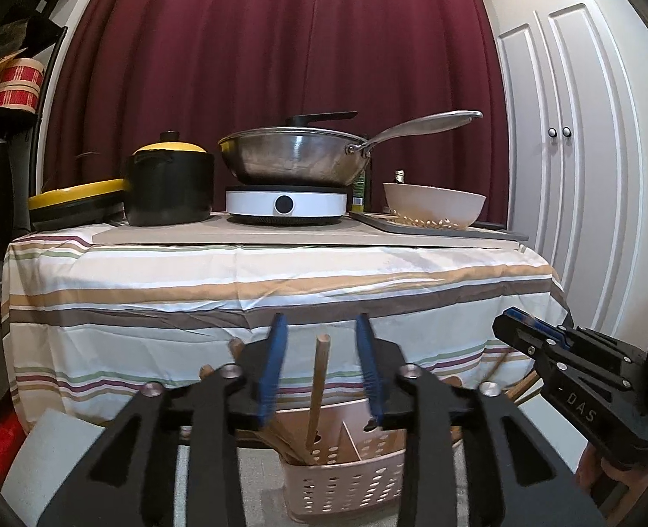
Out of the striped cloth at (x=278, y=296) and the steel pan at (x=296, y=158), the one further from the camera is the steel pan.
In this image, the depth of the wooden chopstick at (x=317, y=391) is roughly 0.136 meters.
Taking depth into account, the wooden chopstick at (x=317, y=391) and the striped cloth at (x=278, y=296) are 0.210 meters apart.
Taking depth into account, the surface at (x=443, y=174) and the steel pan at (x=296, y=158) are 0.711 meters apart.
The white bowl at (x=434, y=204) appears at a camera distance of 0.445 meters.
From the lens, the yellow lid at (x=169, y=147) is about 0.409 meters away.
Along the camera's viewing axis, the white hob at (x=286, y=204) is 0.424 meters out.
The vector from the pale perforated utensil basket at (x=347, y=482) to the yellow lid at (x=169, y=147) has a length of 0.563 meters.
